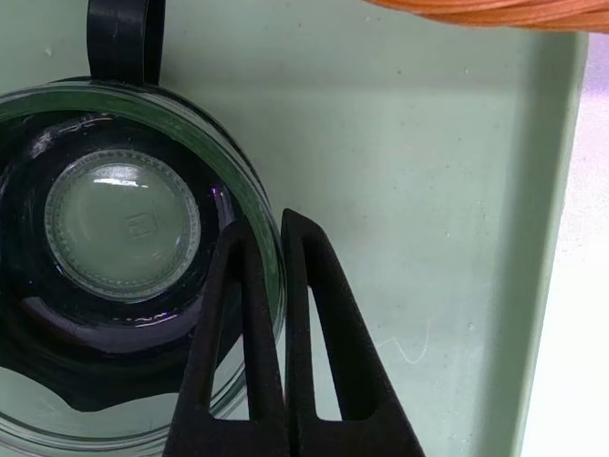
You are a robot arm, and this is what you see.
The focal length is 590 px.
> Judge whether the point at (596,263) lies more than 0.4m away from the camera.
no
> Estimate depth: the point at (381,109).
Roughly 0.154m from the viewpoint.
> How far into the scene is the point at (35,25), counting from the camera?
0.138m.
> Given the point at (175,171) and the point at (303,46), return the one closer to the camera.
Pretty sure it's the point at (175,171).
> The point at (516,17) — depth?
Depth: 0.071m.
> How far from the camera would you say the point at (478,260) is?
Maybe 0.166m.
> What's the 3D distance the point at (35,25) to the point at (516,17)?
That's roughly 0.114m.
